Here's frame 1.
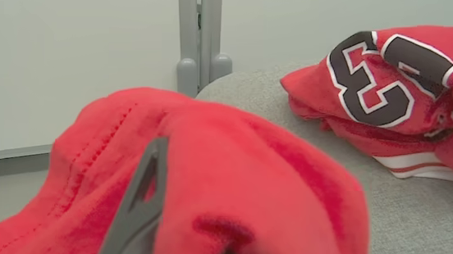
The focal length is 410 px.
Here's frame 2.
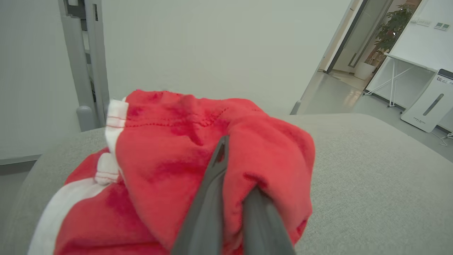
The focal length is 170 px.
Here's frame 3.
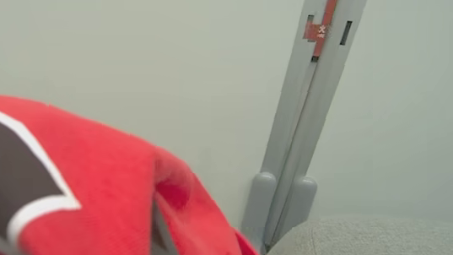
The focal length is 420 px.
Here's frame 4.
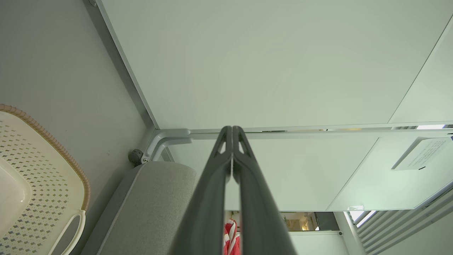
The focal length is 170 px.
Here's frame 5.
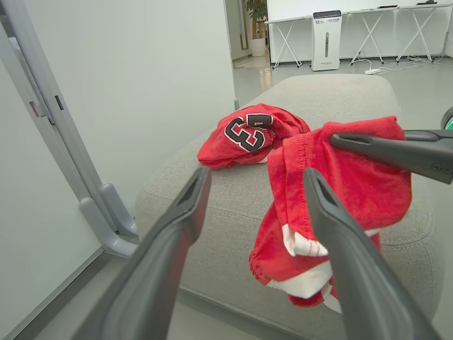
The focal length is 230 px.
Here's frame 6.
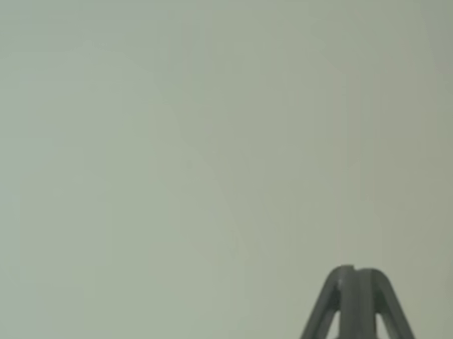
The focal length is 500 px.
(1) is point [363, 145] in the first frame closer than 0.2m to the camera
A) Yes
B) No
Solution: B) No
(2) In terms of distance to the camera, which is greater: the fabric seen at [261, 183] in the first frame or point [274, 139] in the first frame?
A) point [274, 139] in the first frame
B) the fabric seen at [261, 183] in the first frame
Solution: A) point [274, 139] in the first frame
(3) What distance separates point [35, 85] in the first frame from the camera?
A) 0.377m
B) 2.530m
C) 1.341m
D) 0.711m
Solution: D) 0.711m
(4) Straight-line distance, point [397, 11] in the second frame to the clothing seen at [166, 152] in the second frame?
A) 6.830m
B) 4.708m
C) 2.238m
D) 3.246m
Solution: B) 4.708m
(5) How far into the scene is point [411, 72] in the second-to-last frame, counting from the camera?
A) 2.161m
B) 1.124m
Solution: A) 2.161m
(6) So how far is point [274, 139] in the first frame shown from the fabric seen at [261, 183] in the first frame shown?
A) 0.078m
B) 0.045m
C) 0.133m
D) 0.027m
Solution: D) 0.027m
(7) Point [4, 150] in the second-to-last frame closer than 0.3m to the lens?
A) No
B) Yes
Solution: A) No
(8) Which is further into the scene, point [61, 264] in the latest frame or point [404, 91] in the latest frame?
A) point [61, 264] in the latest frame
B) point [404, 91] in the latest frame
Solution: A) point [61, 264] in the latest frame
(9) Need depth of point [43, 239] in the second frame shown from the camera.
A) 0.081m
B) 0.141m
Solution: A) 0.081m
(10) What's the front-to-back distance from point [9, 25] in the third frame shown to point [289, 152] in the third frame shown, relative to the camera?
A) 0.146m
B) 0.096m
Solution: A) 0.146m
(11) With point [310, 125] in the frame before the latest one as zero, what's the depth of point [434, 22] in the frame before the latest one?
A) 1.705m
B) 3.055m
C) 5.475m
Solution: A) 1.705m
